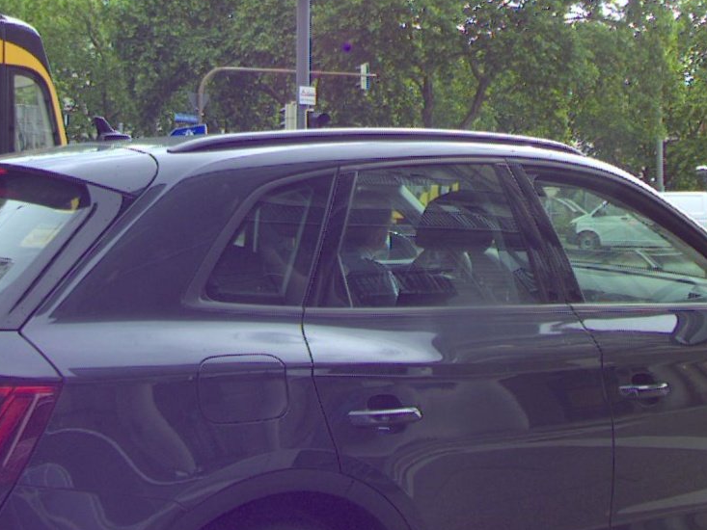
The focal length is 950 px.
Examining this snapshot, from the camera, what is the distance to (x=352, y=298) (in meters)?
3.64

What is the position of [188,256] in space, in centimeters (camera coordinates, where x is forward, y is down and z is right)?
(218, -2, -38)

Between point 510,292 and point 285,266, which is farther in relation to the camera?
point 510,292

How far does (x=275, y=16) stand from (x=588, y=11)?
15.0m

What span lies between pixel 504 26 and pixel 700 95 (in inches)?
1782

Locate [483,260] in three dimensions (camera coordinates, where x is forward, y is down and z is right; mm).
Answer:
(2990, -15, 387)

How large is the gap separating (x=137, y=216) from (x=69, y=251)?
0.76 feet

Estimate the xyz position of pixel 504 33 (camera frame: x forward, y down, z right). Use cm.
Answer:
(3850, -891, 593)

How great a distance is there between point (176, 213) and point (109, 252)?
21 centimetres

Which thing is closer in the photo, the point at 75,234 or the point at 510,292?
the point at 75,234

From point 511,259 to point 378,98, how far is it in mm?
51320

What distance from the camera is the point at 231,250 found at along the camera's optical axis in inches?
95.8

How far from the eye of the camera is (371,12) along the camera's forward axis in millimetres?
35771

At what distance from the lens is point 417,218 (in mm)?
3153

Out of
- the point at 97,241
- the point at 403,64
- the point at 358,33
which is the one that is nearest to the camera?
the point at 97,241

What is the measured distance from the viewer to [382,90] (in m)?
55.1

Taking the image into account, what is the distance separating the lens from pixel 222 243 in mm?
2412

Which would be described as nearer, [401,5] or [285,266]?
[285,266]

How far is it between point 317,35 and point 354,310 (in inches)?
1398

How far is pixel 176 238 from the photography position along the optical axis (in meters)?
2.18

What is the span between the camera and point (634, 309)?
3.09 metres

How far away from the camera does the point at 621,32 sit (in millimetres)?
43233

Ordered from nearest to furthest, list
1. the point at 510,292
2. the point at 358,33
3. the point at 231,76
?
1. the point at 510,292
2. the point at 358,33
3. the point at 231,76
